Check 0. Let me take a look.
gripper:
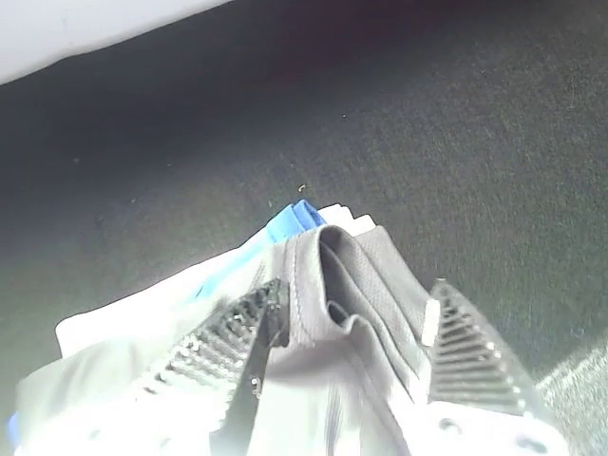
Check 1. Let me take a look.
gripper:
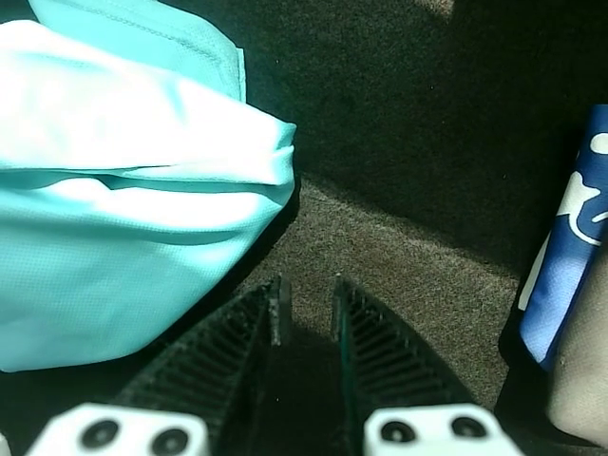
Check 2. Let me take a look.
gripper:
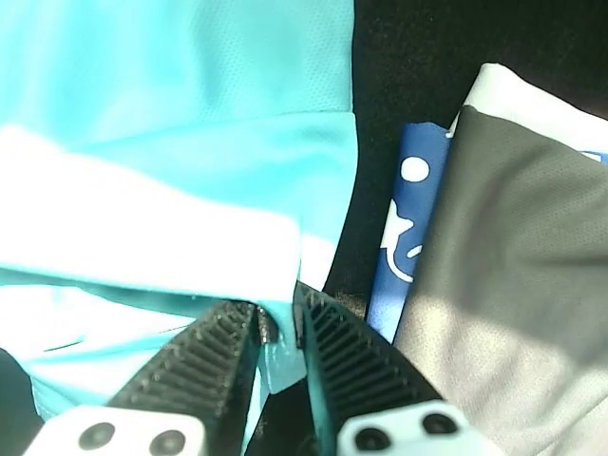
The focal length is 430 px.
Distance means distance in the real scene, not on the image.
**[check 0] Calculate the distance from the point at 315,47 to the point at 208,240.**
Around 5.7 inches.

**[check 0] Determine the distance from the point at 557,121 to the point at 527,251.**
Around 3.4 inches.

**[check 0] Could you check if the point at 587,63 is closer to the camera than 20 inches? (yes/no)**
Yes.

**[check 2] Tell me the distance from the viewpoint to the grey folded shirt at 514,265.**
Around 6.9 inches.

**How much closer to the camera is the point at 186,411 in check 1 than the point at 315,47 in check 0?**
8.0 inches.

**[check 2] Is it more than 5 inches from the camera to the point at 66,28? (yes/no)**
Yes.

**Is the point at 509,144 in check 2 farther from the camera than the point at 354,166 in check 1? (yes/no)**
No.

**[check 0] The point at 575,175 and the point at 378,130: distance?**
Around 4.7 inches.

